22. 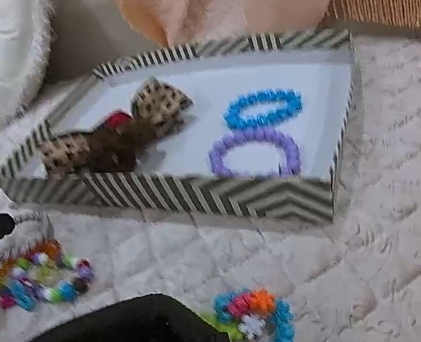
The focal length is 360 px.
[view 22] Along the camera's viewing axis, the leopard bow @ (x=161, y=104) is 33.3 cm out.
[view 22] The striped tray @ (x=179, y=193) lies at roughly 23.7 cm from the camera.
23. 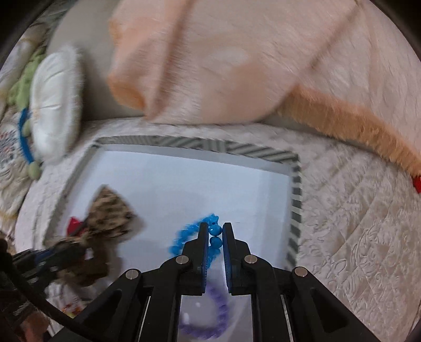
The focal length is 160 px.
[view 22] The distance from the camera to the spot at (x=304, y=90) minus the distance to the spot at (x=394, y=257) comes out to 15.5 cm.
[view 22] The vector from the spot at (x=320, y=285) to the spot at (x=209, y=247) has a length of 7.5 cm.
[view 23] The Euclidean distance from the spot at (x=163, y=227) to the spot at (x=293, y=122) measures 22.0 cm.
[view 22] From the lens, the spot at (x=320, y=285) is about 17.9 cm away.
